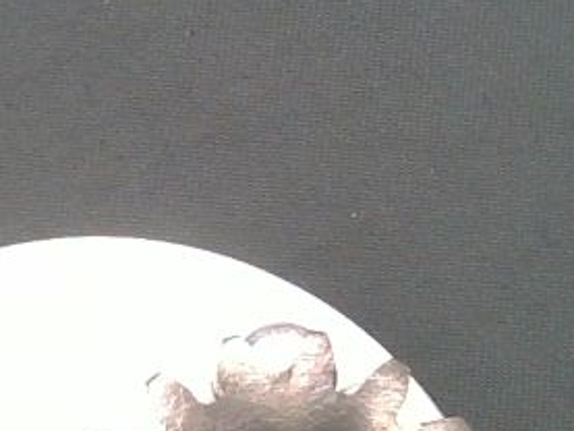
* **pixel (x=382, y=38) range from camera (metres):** 0.147
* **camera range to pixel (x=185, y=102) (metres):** 0.140
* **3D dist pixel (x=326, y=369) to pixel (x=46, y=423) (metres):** 0.062
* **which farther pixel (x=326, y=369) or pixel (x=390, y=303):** pixel (x=390, y=303)
